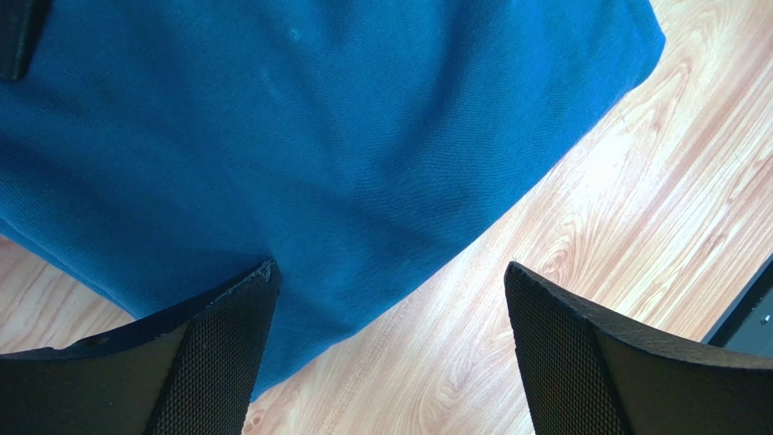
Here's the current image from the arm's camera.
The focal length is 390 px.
**Question:** Please estimate how far the fabric at pixel x=317, y=133 lies ahead of the gripper tips along its pointing axis. I need it in cm. No need to be exact.
**Answer:** 3 cm

**Question:** Looking down from my wrist, is the fabric at pixel x=317, y=133 off to my left? Write 1 for yes and 0 for no.
**Answer:** 1

